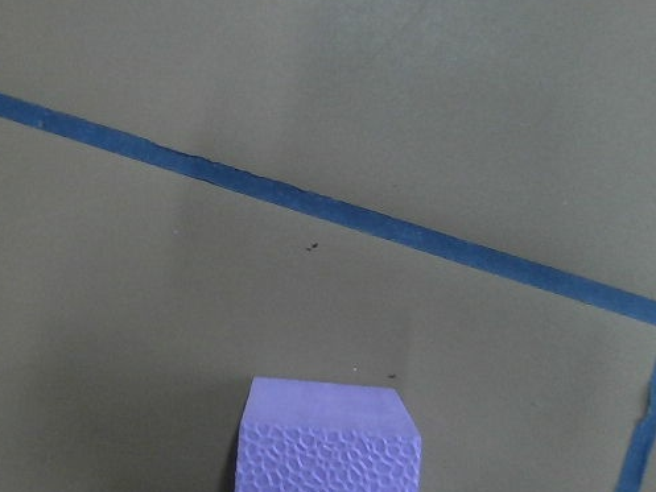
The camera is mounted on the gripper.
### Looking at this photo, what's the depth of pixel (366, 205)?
Depth: 258 millimetres.

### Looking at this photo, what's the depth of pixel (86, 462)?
Depth: 257 millimetres.

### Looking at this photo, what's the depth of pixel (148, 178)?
Depth: 255 millimetres.

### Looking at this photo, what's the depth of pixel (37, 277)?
Depth: 255 millimetres.

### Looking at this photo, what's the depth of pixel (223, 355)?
Depth: 258 millimetres.

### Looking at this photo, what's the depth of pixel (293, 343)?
Depth: 259 millimetres.

